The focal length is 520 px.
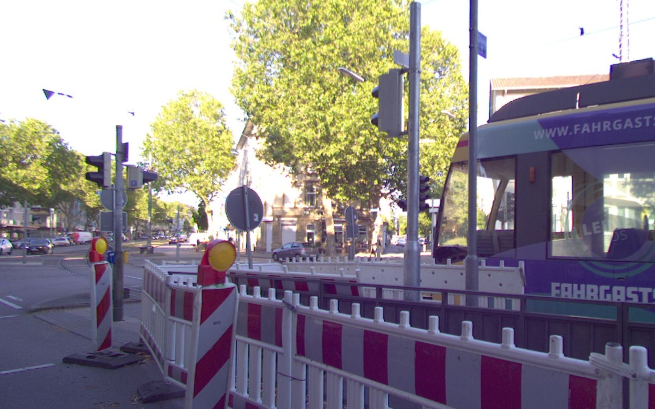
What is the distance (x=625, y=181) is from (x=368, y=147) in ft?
118

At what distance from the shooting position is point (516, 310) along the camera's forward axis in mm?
6070

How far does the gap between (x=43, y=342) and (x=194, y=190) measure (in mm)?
54017

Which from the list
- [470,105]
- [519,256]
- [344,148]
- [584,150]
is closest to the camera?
[470,105]

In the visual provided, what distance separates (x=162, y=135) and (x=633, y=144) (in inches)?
2414

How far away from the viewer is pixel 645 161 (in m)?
5.26

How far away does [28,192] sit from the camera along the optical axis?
67799 millimetres

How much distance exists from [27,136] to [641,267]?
75.4m

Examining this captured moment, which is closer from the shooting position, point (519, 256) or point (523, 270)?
point (523, 270)

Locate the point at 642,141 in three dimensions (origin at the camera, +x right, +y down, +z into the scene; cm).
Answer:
(333, -65, 528)

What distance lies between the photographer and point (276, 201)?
5445cm

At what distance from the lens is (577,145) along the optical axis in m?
5.73

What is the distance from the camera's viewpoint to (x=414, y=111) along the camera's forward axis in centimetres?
478

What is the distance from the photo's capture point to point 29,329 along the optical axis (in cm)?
886

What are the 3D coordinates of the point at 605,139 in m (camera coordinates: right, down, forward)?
(3.07, -0.70, 5.53)

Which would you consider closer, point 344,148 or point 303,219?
point 344,148

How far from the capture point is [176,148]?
2328 inches

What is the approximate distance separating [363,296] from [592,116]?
3273 mm

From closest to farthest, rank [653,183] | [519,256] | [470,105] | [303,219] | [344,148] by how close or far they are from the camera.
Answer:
[470,105]
[653,183]
[519,256]
[344,148]
[303,219]

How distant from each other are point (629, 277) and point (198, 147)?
57.8 metres

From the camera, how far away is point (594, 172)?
5541 millimetres

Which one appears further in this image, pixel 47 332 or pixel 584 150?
pixel 47 332

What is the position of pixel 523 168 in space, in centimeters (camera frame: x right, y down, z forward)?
(240, -44, 622)
